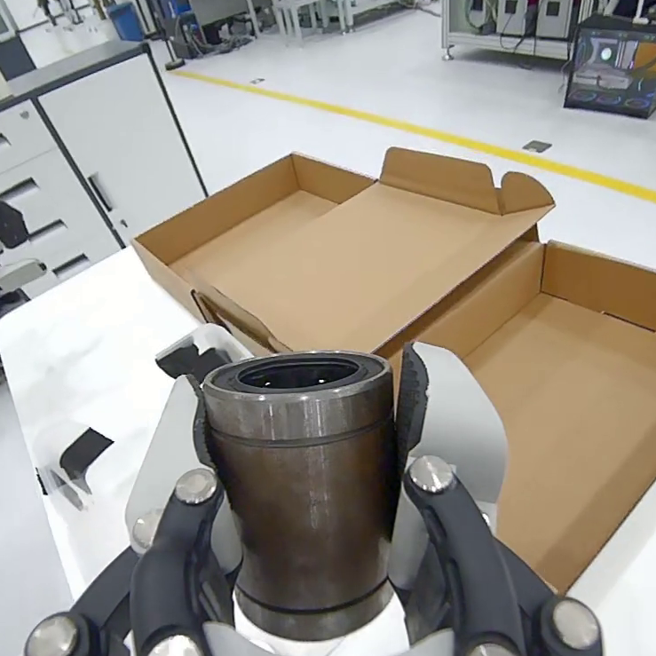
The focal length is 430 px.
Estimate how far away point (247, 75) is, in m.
3.876
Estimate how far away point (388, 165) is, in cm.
57.8
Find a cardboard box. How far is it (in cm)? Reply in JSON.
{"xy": [598, 360], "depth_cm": 42.3}
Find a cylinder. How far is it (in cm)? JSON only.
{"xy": [303, 436], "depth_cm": 9.5}
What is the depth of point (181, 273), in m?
0.664
